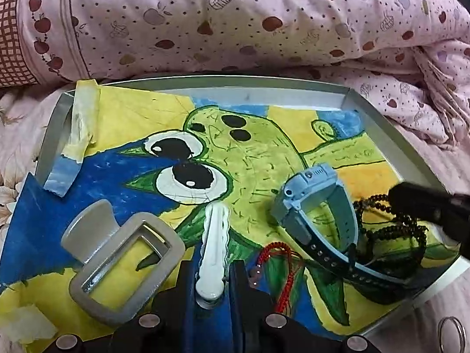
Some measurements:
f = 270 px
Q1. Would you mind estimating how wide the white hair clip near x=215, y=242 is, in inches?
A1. 0.5 inches.

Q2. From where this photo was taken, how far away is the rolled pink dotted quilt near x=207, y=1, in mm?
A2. 201 millimetres.

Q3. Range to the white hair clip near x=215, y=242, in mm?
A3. 130 millimetres.

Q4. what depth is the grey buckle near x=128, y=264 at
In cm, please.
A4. 15.7 centimetres.

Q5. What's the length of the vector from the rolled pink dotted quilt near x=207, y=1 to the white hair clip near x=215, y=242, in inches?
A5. 8.6 inches.

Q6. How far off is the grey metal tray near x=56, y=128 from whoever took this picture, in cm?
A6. 19.1 centimetres.

